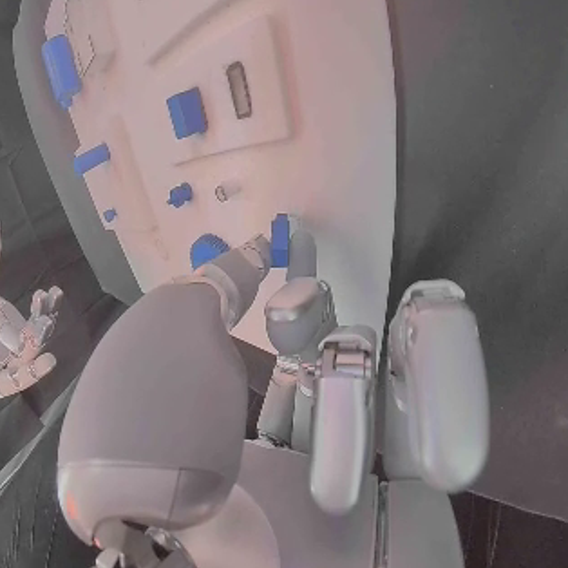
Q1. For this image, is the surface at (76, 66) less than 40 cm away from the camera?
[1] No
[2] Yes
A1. [2] Yes

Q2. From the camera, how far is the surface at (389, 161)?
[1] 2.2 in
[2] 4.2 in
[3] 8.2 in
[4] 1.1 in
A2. [2] 4.2 in

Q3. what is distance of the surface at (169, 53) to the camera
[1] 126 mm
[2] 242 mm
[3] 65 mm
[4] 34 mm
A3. [1] 126 mm

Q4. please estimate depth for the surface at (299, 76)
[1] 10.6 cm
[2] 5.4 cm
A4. [1] 10.6 cm

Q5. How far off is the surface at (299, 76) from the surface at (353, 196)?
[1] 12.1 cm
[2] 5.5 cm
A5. [2] 5.5 cm

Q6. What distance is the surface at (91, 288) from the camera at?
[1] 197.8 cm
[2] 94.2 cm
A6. [2] 94.2 cm

